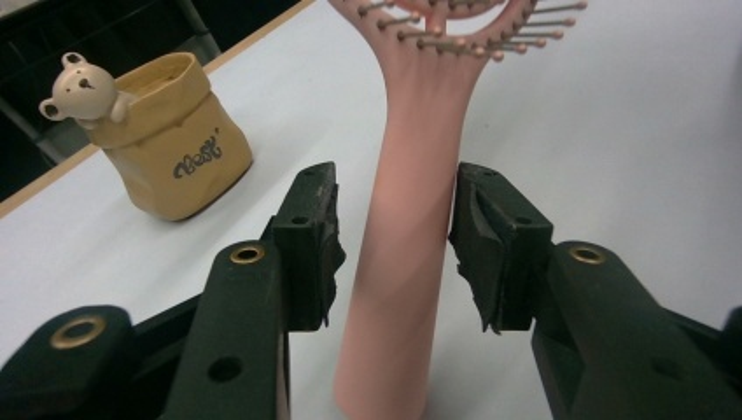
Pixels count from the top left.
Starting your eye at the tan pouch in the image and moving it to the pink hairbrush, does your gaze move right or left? Right
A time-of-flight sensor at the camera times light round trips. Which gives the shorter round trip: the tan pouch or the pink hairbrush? The pink hairbrush
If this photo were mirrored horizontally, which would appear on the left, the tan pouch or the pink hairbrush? The pink hairbrush
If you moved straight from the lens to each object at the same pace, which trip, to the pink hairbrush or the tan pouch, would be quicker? The pink hairbrush
